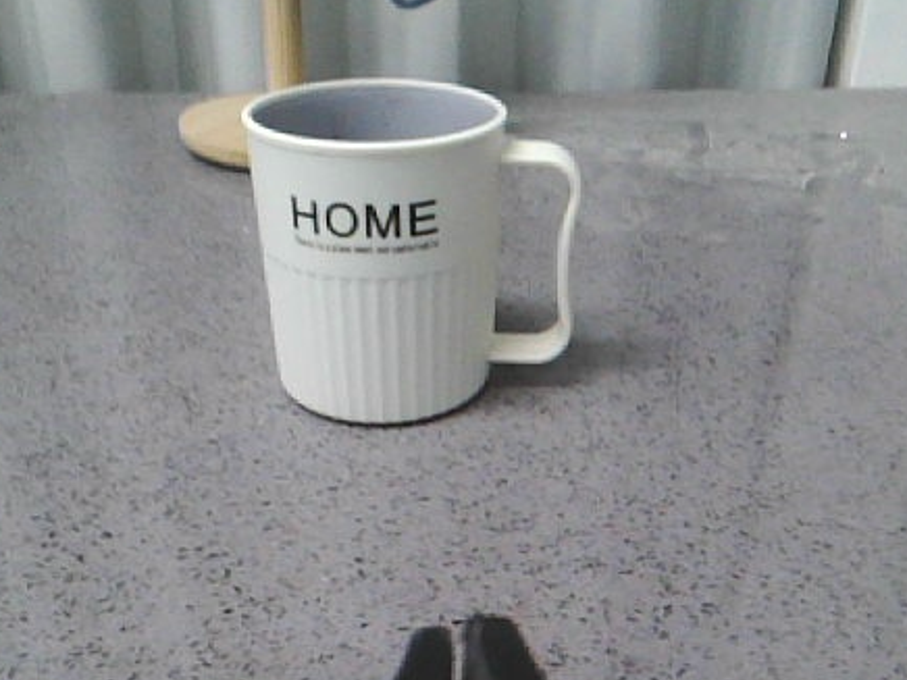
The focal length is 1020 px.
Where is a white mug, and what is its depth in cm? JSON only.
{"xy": [373, 171], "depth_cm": 29.7}
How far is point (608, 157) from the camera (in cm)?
60.7
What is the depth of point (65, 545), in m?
0.290
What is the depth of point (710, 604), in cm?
27.1
